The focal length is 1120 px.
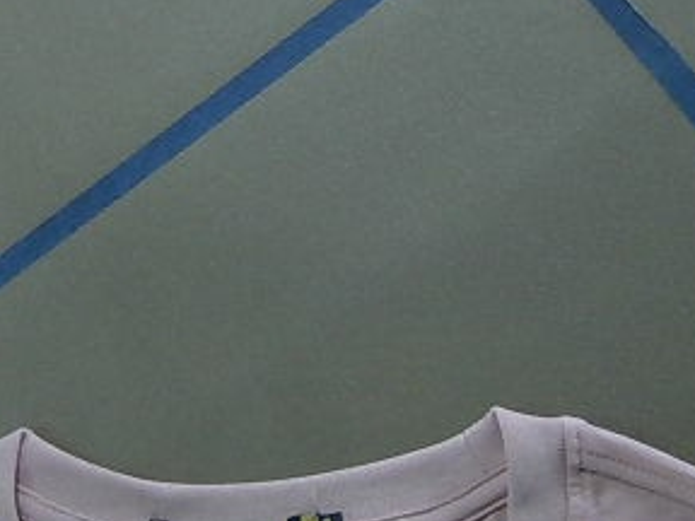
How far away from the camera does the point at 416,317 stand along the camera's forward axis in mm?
336

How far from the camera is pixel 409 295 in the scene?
33.8 cm

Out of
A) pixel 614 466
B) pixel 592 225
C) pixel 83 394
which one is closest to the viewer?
pixel 614 466

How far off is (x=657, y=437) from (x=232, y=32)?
0.615ft

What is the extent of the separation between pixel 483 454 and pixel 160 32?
0.179m

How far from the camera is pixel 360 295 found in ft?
1.121

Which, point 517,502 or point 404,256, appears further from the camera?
point 404,256

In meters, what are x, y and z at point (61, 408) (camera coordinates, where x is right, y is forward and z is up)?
(-0.092, 0.360, -0.048)

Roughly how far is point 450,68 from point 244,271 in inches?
3.58

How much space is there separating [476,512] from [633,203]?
0.329 ft

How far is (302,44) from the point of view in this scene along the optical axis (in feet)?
1.198

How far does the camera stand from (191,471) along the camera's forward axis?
13.54 inches

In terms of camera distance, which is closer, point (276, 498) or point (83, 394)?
point (276, 498)

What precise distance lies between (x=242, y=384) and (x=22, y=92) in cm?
13.3

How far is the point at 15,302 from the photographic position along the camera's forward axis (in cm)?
37.1

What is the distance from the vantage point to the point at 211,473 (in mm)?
342

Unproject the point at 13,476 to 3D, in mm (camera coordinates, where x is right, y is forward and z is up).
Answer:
(-107, 358, -69)

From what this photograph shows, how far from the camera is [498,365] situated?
0.326 m

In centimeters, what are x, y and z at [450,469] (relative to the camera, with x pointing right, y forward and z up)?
(3.0, 32.3, -6.0)

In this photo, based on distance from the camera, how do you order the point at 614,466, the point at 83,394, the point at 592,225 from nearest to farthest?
the point at 614,466
the point at 592,225
the point at 83,394

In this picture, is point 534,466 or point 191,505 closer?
point 534,466

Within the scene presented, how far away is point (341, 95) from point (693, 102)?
108mm

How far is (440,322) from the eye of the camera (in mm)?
334
